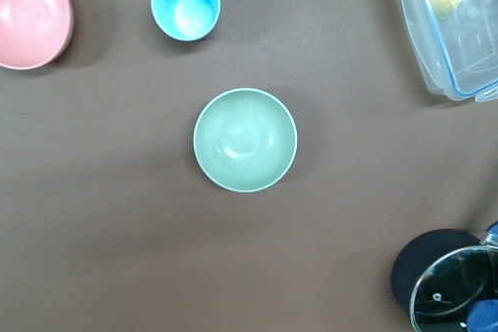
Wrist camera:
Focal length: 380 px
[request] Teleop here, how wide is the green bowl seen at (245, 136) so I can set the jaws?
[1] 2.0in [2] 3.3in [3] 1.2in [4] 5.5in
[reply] [4]
